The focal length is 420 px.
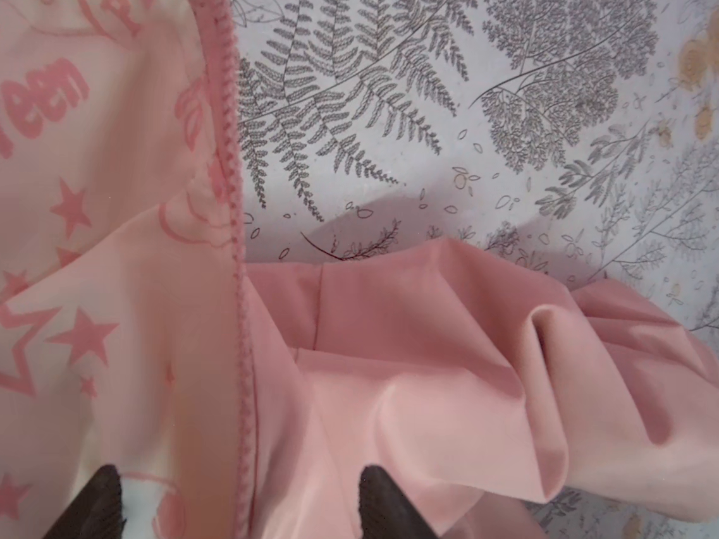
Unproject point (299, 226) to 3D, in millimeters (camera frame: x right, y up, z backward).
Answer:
(-27, 17, -180)

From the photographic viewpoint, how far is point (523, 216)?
0.856 ft

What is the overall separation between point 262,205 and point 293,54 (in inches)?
2.33

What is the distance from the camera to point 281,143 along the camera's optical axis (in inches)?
6.70

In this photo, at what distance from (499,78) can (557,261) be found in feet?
0.343

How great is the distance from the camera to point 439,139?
8.64 inches

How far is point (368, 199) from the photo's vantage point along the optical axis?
0.654 ft

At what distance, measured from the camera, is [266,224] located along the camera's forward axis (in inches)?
6.71

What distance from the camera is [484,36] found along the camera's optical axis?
0.749 ft

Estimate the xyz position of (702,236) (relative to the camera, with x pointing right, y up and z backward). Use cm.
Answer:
(22.7, 2.4, -37.0)

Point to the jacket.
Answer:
[49, 308]

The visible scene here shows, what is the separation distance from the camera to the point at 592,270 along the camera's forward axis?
0.303 metres

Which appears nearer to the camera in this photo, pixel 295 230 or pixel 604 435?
pixel 295 230

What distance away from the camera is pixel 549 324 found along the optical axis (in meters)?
0.186

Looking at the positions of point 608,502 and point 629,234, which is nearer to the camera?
point 629,234

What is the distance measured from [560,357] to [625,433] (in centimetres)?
3.9

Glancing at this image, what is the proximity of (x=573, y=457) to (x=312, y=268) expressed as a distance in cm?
12.5

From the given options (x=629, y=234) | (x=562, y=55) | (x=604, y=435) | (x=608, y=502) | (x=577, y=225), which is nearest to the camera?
(x=604, y=435)
